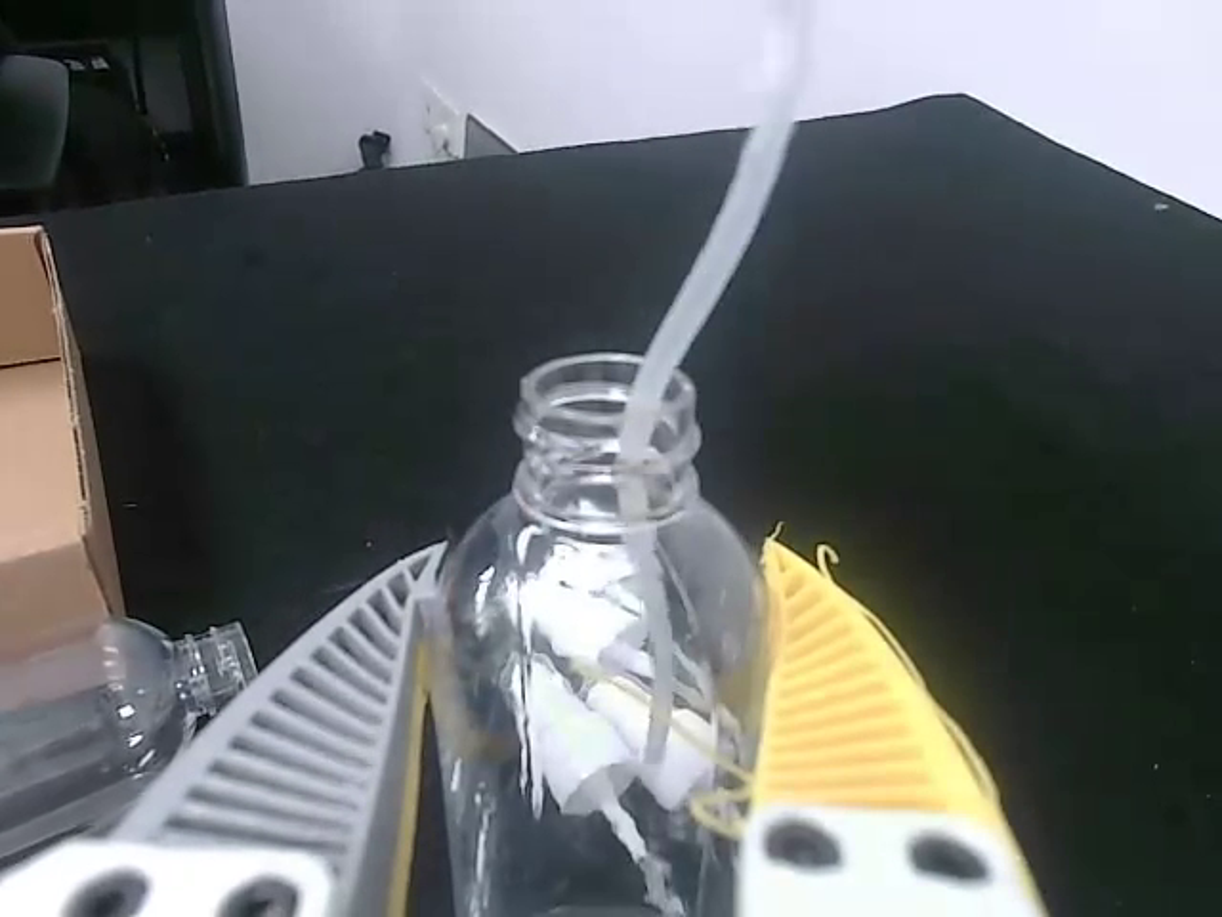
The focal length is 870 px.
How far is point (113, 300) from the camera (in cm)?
40.4
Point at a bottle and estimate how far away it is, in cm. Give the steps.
Position in the image: (569, 820)
Edge pixels: (432, 635), (766, 635)
Apparent span = 766 - 432 = 334 px
True span ≈ 4.3 cm
Distance from the camera = focal length * true span / apparent span = 870 * 4.3 / 334 = 11.2 cm
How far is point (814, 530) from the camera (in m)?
0.334
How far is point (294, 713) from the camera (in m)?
0.095
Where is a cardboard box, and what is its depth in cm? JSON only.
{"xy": [58, 545], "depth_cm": 19.4}
